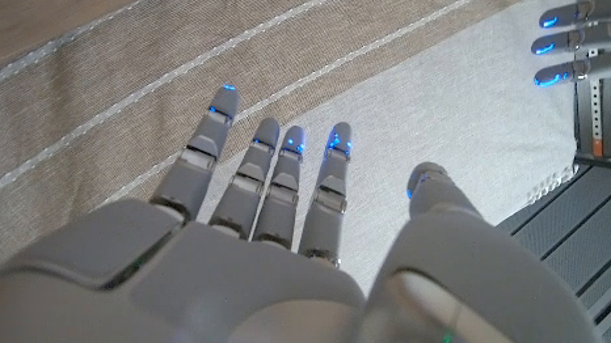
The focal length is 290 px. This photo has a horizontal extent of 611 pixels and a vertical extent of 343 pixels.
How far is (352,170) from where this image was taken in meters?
0.648

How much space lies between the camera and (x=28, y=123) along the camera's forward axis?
420 mm

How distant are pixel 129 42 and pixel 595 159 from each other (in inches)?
99.89

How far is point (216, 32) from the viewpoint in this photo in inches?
19.14

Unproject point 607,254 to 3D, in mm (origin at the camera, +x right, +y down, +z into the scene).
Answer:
(1479, 378, 1474)

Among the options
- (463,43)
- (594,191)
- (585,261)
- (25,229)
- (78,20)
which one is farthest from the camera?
(594,191)

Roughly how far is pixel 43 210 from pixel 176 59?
0.306m

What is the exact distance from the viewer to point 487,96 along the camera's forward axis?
75.0 centimetres

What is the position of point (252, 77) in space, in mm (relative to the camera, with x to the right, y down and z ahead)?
(-97, -157, 525)

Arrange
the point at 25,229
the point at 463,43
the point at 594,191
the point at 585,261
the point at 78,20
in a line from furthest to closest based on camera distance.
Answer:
1. the point at 594,191
2. the point at 585,261
3. the point at 463,43
4. the point at 25,229
5. the point at 78,20

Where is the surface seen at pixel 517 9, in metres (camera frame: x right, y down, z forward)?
(0.509, -0.361, 0.722)

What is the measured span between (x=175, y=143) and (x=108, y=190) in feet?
0.426

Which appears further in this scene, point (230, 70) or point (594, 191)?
point (594, 191)

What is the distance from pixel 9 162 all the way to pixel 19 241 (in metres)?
0.118

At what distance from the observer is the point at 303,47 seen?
1.797 feet

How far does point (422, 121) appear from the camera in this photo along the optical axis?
692mm

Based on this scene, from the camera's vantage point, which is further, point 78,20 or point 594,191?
point 594,191

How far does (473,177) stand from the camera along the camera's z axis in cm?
80.0

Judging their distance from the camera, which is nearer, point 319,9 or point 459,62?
point 319,9

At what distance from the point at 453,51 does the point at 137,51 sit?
0.648 meters

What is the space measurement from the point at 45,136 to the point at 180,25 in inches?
10.20

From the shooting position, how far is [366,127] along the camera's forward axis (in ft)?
2.095

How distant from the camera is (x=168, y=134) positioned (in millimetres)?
494
